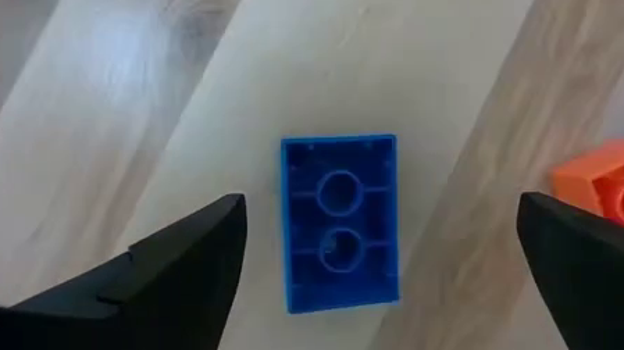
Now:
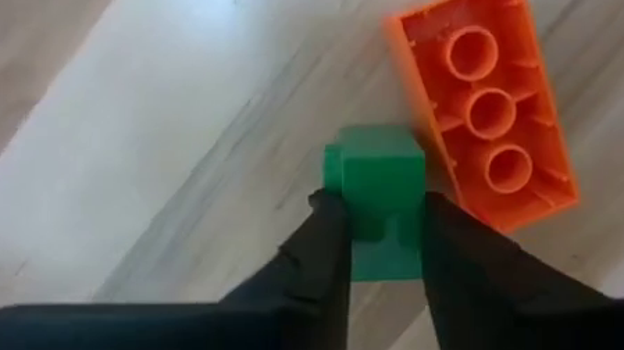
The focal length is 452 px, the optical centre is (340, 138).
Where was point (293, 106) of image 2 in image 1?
out of view
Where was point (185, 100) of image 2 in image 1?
out of view
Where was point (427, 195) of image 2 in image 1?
on the gripper
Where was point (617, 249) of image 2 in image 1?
out of view
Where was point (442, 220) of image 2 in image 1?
on the gripper
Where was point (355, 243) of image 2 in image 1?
on the gripper
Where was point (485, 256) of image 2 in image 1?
on the gripper
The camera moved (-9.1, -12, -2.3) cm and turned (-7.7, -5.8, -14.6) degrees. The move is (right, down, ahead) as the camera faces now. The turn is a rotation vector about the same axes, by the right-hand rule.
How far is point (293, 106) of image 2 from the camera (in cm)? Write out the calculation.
Same point in image 1: out of view, so can't triangulate
Estimated depth: about 12.9 cm
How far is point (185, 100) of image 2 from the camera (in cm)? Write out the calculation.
Same point in image 1: out of view, so can't triangulate
Estimated depth: about 12.6 cm
